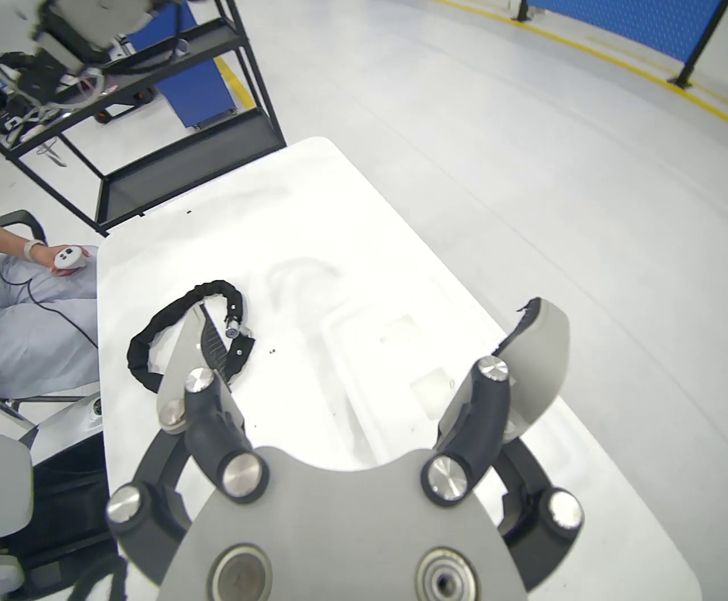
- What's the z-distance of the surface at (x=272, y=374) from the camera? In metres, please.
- Approximately 0.398 m
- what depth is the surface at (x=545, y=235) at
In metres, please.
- Approximately 1.086 m
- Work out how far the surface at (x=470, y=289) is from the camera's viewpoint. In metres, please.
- Approximately 1.021 m
